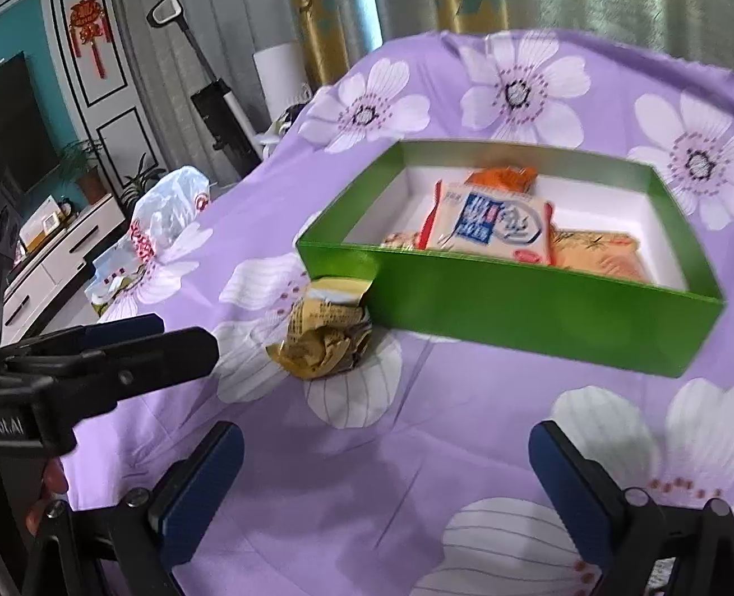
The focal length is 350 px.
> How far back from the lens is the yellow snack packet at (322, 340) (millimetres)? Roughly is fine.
205
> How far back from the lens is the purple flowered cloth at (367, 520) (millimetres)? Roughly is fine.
145
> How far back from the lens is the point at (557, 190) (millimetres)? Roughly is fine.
298
